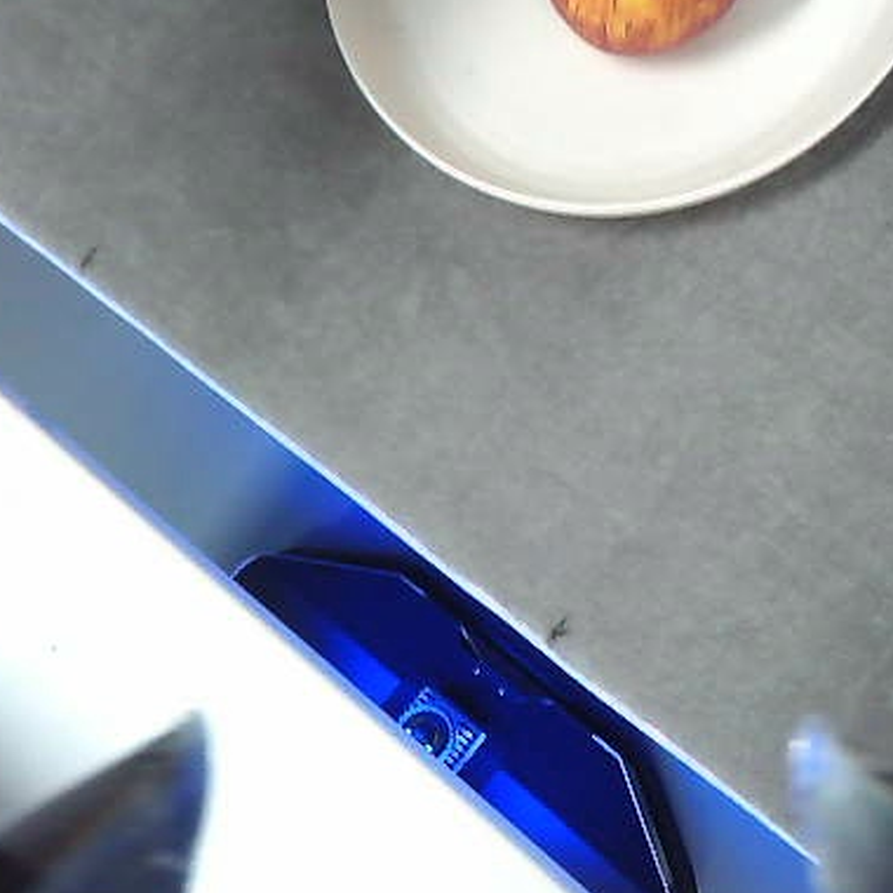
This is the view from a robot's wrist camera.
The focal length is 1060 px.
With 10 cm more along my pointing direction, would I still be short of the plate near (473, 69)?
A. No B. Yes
B. Yes
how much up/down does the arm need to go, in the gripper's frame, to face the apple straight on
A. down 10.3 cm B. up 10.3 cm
B. up 10.3 cm
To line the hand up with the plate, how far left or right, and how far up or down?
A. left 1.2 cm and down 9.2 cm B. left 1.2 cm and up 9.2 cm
B. left 1.2 cm and up 9.2 cm
